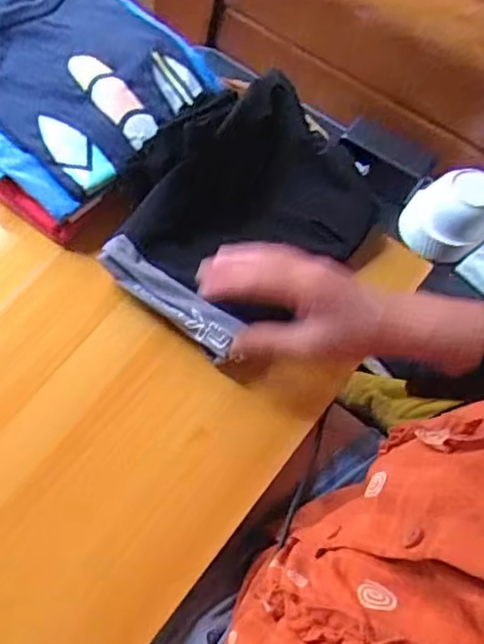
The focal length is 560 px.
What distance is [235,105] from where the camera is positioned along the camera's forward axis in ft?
1.946

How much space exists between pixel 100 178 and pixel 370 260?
290mm

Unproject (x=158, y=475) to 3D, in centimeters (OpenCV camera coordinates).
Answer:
(-7.5, 13.6, 46.5)

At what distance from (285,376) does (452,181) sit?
0.490 m

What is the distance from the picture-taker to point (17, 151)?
0.555 metres

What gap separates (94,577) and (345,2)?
848 mm

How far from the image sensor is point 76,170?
21.90 inches

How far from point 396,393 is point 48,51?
54.8 centimetres

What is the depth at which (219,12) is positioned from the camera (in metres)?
1.017

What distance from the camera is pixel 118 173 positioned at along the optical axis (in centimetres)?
56.8

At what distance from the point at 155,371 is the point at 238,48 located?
713mm

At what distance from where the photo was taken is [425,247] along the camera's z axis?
91.8cm

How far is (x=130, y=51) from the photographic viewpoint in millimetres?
635

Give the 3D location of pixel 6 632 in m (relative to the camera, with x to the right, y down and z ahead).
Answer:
(-0.186, 0.248, 0.373)

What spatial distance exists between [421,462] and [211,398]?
24.1cm

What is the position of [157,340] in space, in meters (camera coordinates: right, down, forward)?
(-0.084, 0.022, 0.521)

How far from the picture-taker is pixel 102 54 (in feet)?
2.041

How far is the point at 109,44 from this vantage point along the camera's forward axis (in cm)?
63.1
